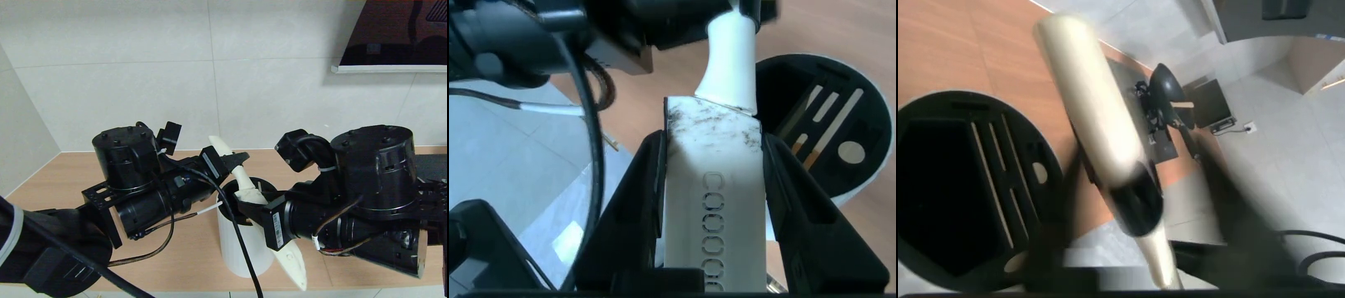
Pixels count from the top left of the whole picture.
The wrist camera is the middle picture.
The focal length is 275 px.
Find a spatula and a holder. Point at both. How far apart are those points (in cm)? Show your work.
Spatula: pixel (729, 56), depth ≈ 13.1 cm
Holder: pixel (786, 77), depth ≈ 25.6 cm
Gap across the image ≈ 7.4 cm
Depth gap = 25.6 - 13.1 = 12.5 cm
Straight-line distance = √(gap across the image² + depth gap²) = √(7.4² + 12.5²) = 14.5 cm
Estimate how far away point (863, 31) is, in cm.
51.3
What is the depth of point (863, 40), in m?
0.503
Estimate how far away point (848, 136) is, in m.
0.221
